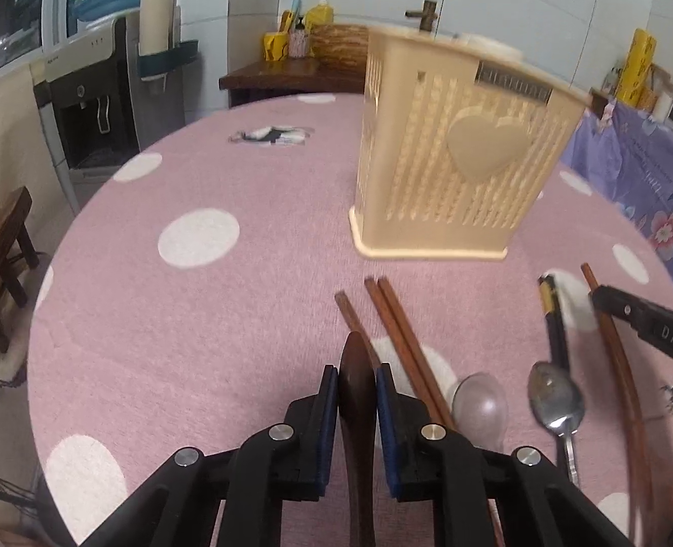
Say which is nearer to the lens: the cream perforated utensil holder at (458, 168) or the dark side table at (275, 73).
The cream perforated utensil holder
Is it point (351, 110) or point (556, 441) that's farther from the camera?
Point (351, 110)
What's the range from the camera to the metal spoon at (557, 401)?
14.0 centimeters
